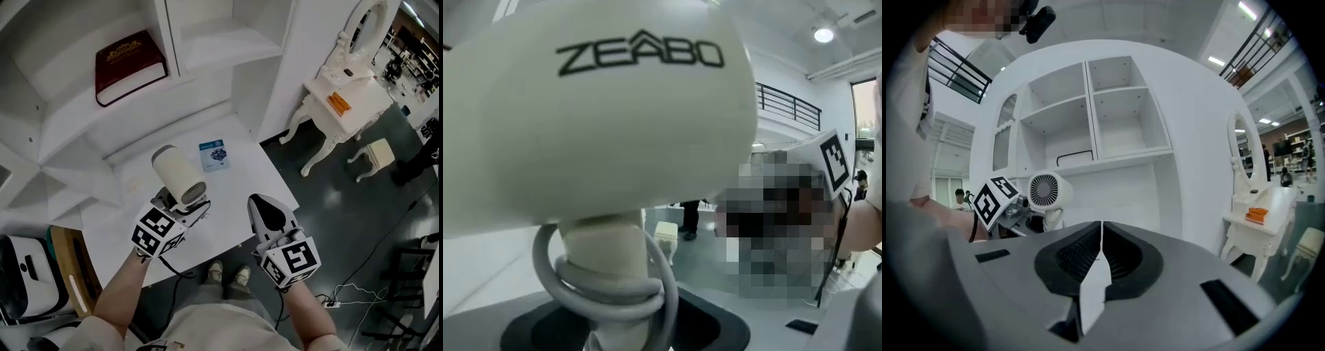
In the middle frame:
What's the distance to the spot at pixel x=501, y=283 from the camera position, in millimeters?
236 mm

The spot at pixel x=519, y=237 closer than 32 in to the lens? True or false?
True

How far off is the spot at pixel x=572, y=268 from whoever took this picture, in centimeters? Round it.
5 cm

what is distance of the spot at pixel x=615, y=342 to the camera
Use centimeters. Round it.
5 cm

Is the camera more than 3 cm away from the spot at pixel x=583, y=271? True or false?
True

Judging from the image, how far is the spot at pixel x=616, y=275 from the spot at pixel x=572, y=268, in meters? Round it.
0.02 m

